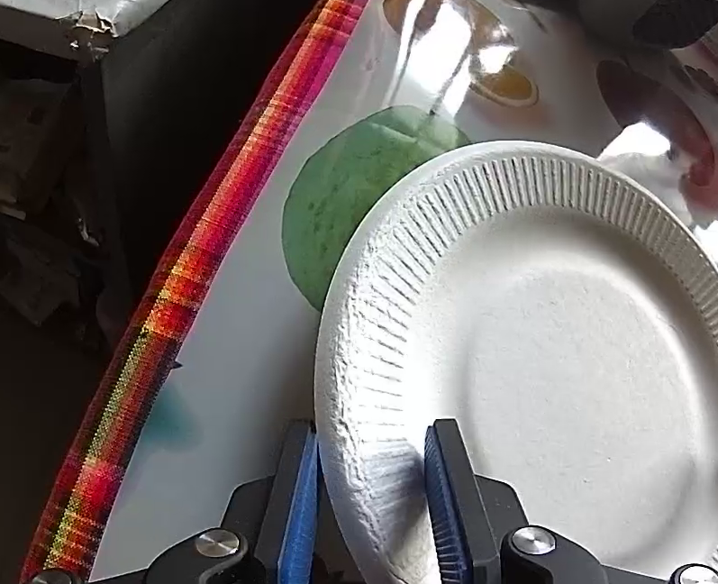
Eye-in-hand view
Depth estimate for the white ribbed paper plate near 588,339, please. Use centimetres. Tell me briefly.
It's about 16.0 centimetres away.
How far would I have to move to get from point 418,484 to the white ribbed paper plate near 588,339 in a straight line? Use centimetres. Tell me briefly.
My estimate is 7.6 centimetres.
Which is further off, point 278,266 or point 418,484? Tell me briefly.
It's point 278,266.
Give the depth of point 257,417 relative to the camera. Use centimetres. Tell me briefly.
The depth is 13.2 centimetres.
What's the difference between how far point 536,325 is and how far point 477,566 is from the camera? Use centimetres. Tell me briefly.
by 8.4 centimetres
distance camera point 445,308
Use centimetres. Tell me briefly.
I'd estimate 14.6 centimetres.
